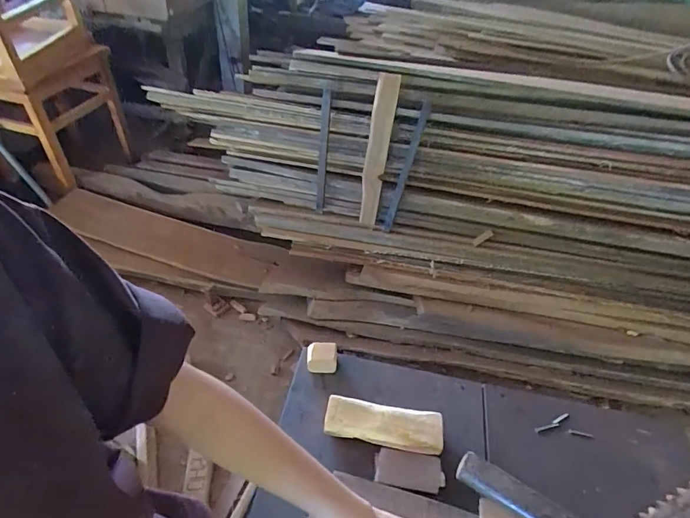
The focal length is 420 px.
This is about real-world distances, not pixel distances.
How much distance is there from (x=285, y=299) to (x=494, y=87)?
1085 mm

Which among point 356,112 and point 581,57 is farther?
point 581,57

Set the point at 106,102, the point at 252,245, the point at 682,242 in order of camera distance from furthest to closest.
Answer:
1. the point at 106,102
2. the point at 252,245
3. the point at 682,242

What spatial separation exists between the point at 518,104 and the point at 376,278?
78.5cm

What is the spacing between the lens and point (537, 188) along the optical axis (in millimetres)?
1468

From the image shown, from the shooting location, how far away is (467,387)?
720 millimetres

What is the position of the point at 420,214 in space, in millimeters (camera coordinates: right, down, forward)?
(282, -166, 1568)

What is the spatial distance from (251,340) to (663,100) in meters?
1.685

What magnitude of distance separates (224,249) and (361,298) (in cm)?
70.0

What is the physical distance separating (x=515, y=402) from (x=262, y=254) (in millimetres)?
1352

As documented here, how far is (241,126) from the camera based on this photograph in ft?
5.524

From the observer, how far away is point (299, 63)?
62.99 inches

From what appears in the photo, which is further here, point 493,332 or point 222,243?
point 222,243

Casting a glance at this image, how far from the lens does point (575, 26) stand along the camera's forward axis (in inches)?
76.36

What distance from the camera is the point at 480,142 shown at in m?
1.522

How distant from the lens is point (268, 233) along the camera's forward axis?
163.9 centimetres

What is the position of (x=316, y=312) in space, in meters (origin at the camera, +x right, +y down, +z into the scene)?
(-0.110, 0.204, 1.615)

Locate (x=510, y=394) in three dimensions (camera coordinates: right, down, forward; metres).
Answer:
(0.279, 0.229, 0.713)

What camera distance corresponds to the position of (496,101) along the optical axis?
4.895 ft

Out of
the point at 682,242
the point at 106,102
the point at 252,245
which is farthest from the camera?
the point at 106,102

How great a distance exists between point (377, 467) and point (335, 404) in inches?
4.26

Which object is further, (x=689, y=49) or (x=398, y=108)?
(x=689, y=49)

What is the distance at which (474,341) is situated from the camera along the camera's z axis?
4.968 feet
